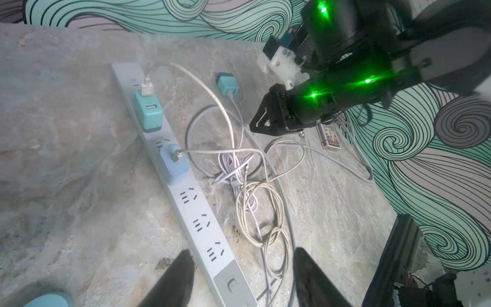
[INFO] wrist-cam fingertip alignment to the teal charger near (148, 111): Left by 12.4 cm, then up by 3.5 cm.
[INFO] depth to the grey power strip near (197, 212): 25.4 cm.
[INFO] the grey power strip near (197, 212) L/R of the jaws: Left.
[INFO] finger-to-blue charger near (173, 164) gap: 16.5 cm.
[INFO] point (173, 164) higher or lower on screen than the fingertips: Higher.
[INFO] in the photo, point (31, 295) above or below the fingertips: Below.
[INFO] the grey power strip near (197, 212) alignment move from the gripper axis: Left by 6.5 cm, then down by 9.5 cm.
